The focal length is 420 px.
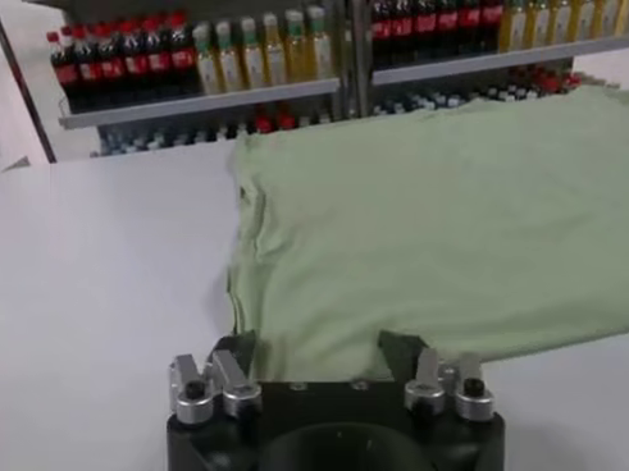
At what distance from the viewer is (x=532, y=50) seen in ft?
4.520

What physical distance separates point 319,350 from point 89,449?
0.413 ft

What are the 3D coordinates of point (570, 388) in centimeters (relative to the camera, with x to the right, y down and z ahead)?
(12.2, 7.3, 20.5)

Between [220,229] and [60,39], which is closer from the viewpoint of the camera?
[220,229]

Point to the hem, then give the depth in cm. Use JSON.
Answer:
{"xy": [320, 352], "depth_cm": 24.0}

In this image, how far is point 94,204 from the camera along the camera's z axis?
448 mm

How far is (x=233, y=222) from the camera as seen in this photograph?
0.384 metres

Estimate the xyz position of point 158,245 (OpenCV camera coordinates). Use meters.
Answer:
(-0.136, 0.008, 0.360)

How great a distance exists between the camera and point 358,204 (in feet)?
1.287

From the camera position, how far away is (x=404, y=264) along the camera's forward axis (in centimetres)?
30.7

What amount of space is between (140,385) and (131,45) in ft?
4.263

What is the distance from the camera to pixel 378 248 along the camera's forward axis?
0.326m

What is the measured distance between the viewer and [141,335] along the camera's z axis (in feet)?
0.856

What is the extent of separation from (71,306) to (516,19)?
151.9 cm

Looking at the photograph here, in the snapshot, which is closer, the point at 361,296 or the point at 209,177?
the point at 361,296

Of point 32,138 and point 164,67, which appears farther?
point 32,138

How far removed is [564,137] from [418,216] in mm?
248

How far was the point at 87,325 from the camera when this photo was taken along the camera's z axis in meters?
0.274
